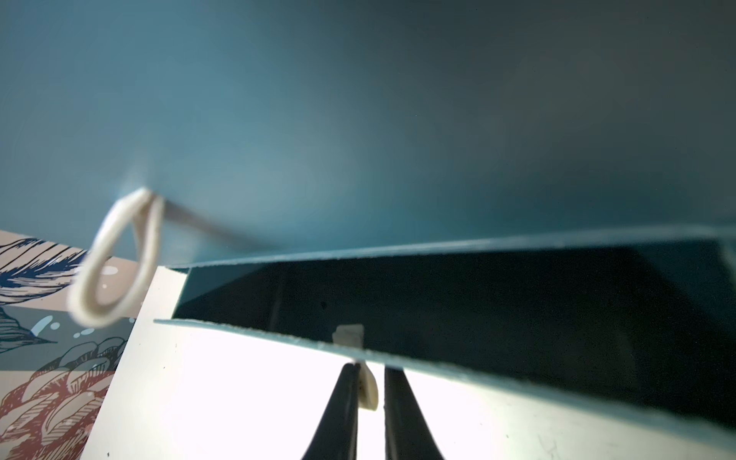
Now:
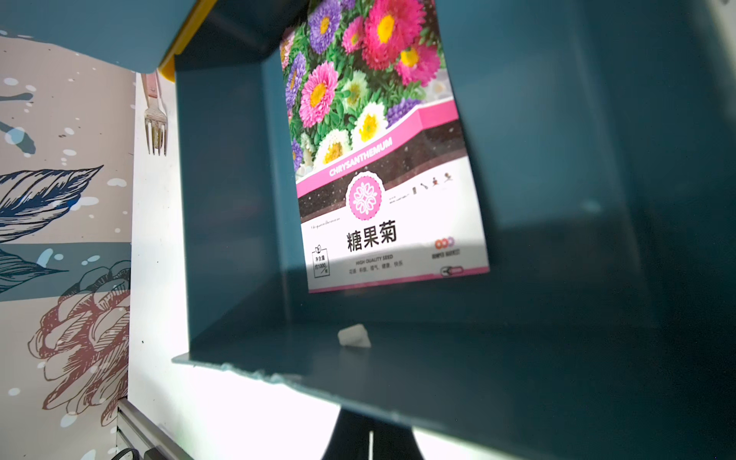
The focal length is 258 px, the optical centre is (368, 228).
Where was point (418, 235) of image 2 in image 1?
out of view
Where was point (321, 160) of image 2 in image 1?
hidden
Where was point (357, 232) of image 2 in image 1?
out of view
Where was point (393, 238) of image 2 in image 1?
out of view
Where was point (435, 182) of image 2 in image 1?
out of view
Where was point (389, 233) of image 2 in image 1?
out of view
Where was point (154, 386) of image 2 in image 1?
out of view
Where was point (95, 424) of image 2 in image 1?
out of view
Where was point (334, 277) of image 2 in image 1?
out of view
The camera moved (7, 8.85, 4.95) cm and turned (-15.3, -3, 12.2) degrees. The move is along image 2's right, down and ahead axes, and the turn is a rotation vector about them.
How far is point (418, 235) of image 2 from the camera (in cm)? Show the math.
Same point in image 1: out of view, so can't triangulate
Depth ~ 11.3 cm
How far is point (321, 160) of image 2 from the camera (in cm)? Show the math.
Same point in image 1: hidden, so can't triangulate
Depth ~ 14.7 cm
